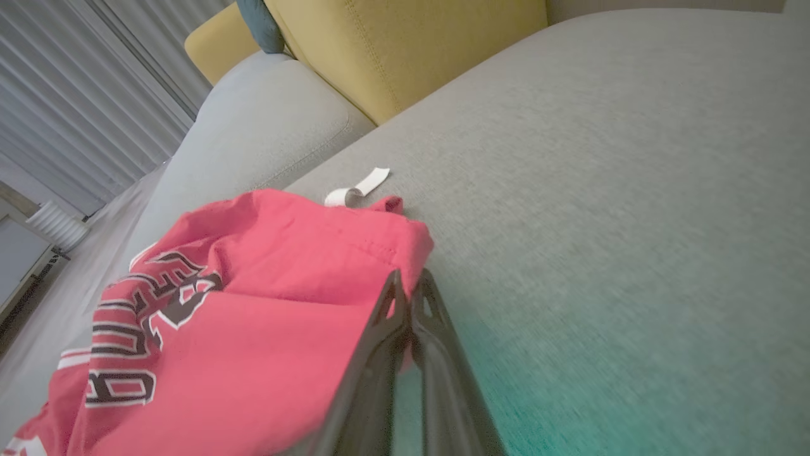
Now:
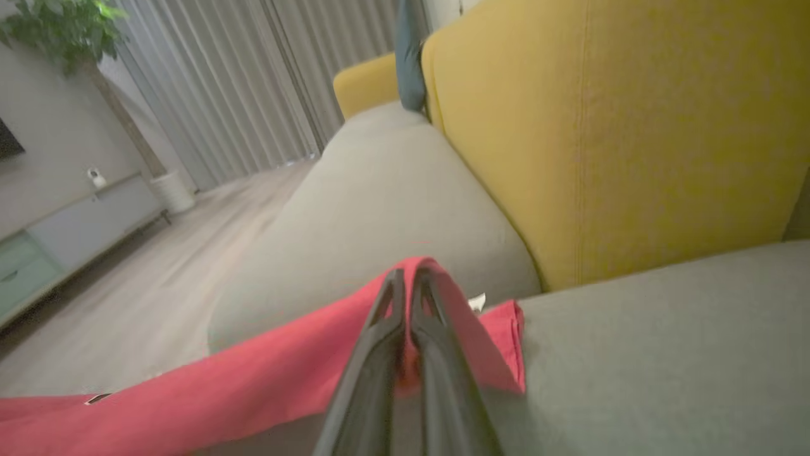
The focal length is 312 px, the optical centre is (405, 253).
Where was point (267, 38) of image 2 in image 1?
[93, 21]
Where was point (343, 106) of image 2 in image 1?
[207, 72]
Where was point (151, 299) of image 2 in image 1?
[78, 329]
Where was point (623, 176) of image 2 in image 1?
[392, 17]
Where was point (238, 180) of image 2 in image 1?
[126, 191]
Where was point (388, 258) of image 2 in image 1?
[253, 164]
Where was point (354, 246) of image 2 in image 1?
[223, 168]
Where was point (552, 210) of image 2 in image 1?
[364, 71]
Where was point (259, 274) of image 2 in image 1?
[147, 224]
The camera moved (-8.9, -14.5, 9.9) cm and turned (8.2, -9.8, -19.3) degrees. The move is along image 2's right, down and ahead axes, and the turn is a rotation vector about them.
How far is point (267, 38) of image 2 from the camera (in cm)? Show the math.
Same point in image 1: (93, 21)
Lens distortion: too large to triangulate
Estimated depth: about 292.9 cm
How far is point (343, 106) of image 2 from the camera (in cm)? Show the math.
Same point in image 1: (207, 72)
Lens distortion: small
Without the rotation = (207, 72) rotated by (-8.2, 9.8, 19.3) degrees = (338, 99)
Disparity in y = 99 - 106 = -7 px, too small to triangulate
Estimated depth: about 253.8 cm
